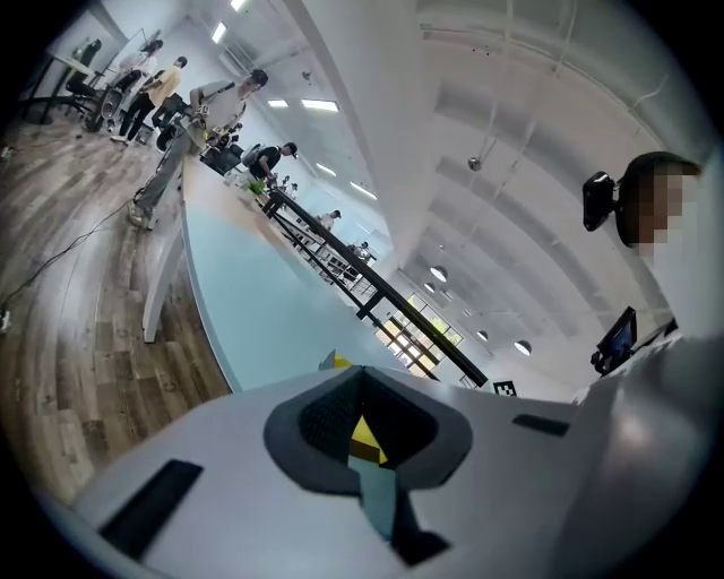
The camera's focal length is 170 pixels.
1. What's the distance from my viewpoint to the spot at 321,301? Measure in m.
Roughly 0.774 m.
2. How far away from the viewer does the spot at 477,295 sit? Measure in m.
The camera is 4.984 m from the spot at 477,295.
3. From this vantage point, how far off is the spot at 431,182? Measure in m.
I'd estimate 3.434 m.
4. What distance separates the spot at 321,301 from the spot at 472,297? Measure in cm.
Just about 605.8 cm.
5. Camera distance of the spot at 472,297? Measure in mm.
That's 5294 mm.
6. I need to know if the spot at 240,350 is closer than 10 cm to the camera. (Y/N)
N
